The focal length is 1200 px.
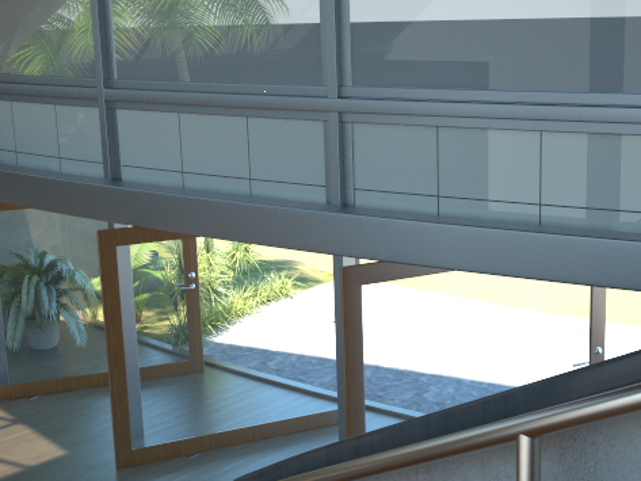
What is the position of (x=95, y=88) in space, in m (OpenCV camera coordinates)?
(-1.83, -1.23, 10.06)

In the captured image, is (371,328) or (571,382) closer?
(571,382)

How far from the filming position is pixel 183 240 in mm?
9822

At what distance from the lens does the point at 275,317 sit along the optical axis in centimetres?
1029

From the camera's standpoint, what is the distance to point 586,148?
23.7ft

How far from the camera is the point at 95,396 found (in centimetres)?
1180

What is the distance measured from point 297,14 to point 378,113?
986mm

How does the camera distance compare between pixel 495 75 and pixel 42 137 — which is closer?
pixel 495 75

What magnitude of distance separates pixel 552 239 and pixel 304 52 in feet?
7.82

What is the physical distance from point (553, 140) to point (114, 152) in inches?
164

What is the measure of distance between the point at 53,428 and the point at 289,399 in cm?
219

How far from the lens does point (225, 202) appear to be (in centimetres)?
881

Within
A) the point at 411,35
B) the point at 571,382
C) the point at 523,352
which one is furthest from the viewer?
the point at 523,352

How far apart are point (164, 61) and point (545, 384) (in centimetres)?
791

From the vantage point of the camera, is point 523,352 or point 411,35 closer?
point 411,35

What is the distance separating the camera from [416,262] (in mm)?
7779

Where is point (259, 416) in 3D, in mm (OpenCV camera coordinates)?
(-525, 1523, 10368)

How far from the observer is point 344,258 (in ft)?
27.9

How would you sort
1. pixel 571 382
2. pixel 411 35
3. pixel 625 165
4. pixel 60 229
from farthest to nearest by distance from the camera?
pixel 60 229
pixel 411 35
pixel 625 165
pixel 571 382

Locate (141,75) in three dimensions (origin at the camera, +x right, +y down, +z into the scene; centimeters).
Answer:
(-140, -130, 970)

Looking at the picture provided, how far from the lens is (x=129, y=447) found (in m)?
9.87

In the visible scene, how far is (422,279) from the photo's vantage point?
26.8ft

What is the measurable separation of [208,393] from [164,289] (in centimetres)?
99
